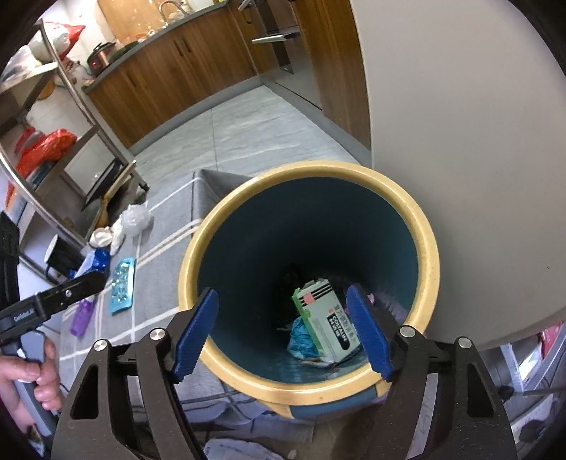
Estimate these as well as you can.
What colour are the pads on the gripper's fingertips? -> Blue
What's the depth of the blue crumpled wrapper seen at 301,338 in this frame, in centimetres? Reply in plain English. -> The distance between the lens and the blue crumpled wrapper seen at 301,338 is 31.5 cm.
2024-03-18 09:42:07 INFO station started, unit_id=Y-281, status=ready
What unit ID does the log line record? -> Y-281
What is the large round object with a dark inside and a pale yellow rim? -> A bin
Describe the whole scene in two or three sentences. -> A two-fingered gripper is held over a round, dark bin containing a green and white box and some crumpled wrapping. To the left, small items lie on a striped grey cloth beside a metal shelf rack. Wooden cabinets and a counter stand in the background of what looks like a kitchen.
What is the distance between the camera and the bin seen at 421,226, in centimetres? Reply in plain English. -> Seen from the camera, the bin seen at 421,226 lies at a depth of 17.1 cm.
what depth is the medicine box seen at 325,324 at
Report lengths in centimetres. Reply in plain English. -> Relative to the camera, the medicine box seen at 325,324 sits at a depth of 30.8 cm.
